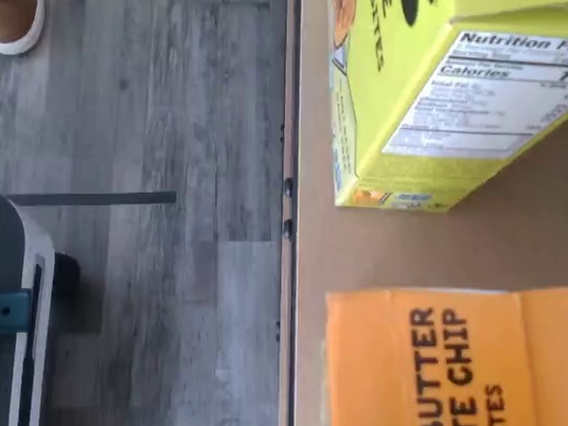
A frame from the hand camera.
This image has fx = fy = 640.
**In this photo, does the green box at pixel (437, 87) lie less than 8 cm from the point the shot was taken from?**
no

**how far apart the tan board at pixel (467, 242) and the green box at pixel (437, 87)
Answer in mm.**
127

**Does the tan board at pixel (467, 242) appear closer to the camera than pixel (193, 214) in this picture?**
yes

